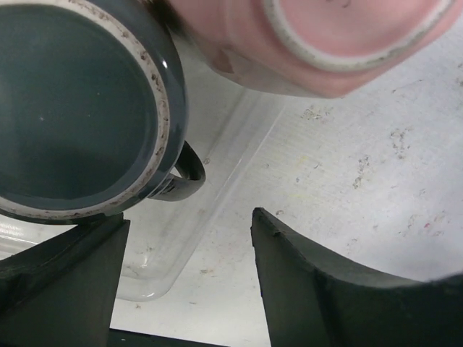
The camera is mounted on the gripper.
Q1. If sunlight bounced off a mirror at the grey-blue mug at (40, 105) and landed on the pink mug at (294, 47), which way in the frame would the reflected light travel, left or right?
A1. right

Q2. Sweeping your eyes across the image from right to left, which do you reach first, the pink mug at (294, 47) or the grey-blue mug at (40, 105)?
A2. the pink mug

